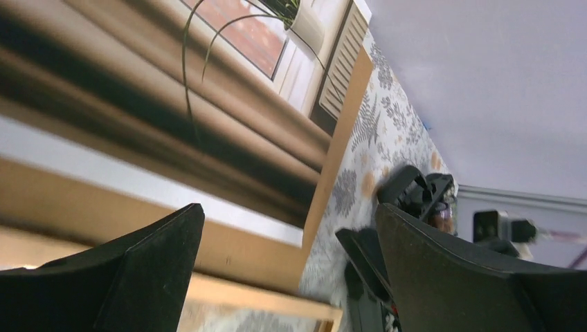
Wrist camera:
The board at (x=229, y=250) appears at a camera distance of 0.25m.
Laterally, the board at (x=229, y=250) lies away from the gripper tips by 0.05m left.
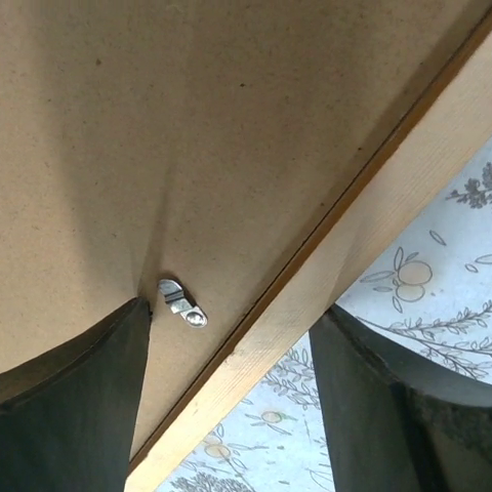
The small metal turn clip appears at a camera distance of 0.14m.
